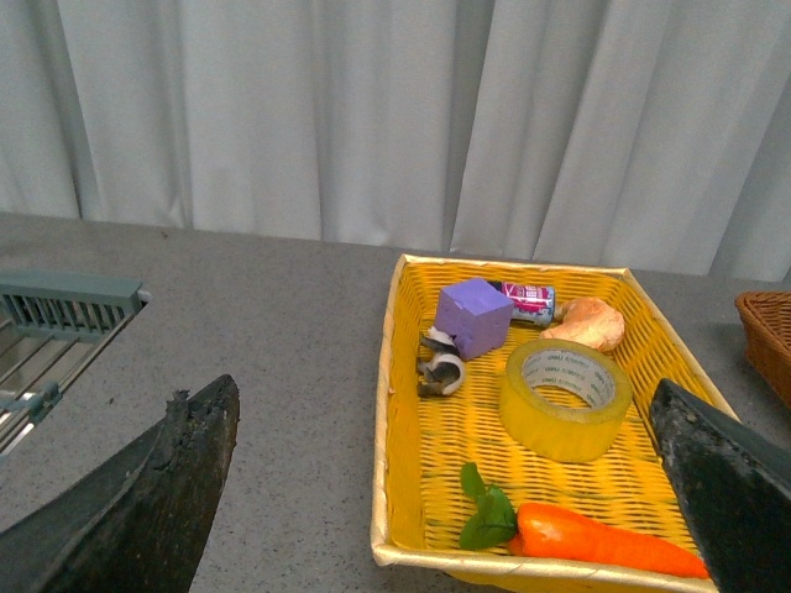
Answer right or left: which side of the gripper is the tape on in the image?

right

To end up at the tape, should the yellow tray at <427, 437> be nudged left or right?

right

